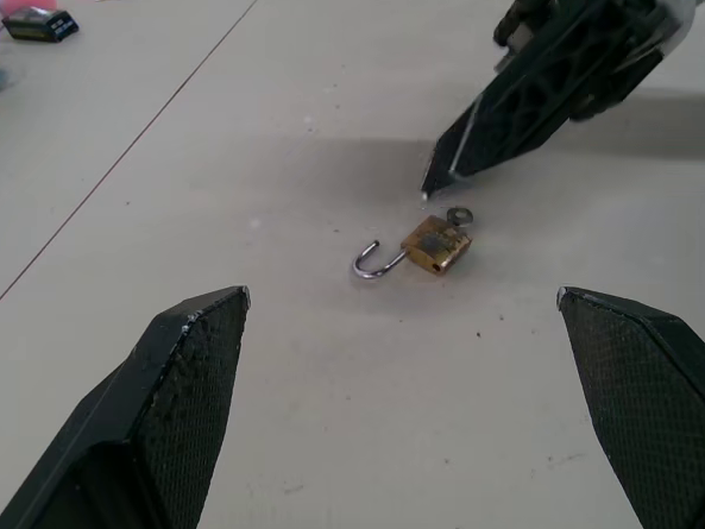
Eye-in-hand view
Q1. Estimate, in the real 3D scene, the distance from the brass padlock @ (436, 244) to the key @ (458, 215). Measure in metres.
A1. Roughly 0.023m

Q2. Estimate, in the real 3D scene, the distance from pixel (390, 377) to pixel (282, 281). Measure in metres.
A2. Roughly 0.066m

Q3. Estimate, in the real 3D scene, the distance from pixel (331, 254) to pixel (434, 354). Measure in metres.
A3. Roughly 0.067m

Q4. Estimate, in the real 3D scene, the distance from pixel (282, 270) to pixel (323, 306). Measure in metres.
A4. Roughly 0.028m

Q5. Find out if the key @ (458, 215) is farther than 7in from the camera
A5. Yes

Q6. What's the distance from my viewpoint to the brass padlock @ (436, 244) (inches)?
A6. Roughly 8.2in

